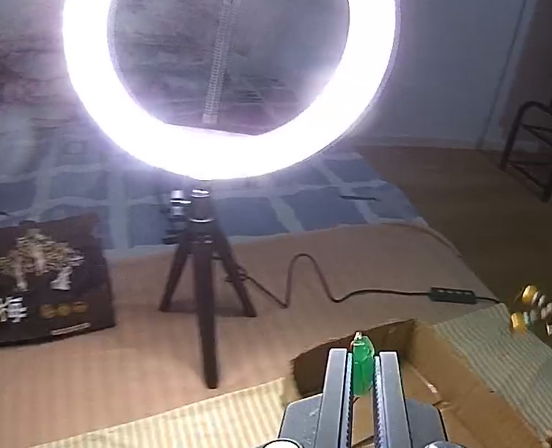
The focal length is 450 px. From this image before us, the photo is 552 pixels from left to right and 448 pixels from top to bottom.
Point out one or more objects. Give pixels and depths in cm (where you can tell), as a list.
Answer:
- lit ring light (228, 25)
- green pendant (363, 365): 11.0 cm
- cable (358, 293)
- cardboard box (466, 380): 41.1 cm
- dark bag (16, 285): 43.5 cm

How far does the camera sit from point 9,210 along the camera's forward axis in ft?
2.343

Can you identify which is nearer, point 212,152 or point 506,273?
point 212,152

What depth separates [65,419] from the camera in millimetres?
390

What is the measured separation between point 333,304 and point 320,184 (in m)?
0.366

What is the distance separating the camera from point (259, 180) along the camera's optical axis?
0.880 metres

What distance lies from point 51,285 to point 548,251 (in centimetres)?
152.6

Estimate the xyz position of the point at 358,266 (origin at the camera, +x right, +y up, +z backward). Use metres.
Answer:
(0.119, -0.061, -0.651)

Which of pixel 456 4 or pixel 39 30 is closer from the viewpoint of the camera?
pixel 39 30

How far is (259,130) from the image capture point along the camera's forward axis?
1.208ft

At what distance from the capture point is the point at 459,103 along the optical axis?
197.8cm

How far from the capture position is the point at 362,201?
849 millimetres

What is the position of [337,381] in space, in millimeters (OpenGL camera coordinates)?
(14, -36, -99)

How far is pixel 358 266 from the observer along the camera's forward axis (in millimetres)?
651

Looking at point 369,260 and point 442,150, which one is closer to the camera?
point 369,260

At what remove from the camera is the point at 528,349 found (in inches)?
20.09

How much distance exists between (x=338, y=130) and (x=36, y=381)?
0.403m

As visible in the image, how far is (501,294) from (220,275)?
0.911 m
